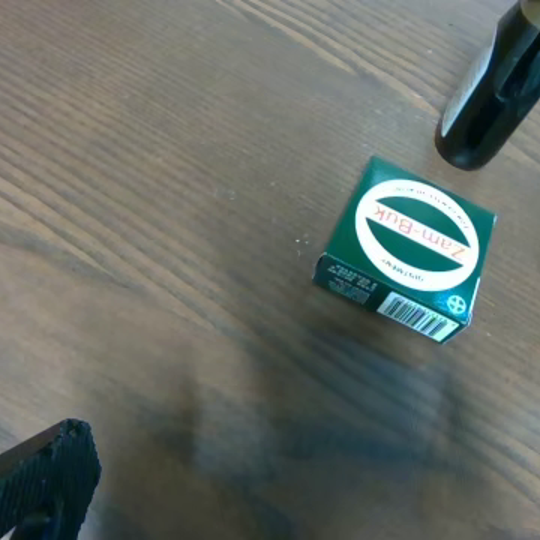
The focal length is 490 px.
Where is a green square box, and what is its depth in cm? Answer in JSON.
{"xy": [399, 263], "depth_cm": 19.8}
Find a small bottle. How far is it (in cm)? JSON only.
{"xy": [507, 81], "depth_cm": 22.0}
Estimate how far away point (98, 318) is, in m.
0.185
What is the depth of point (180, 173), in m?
0.226
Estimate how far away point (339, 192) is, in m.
0.241
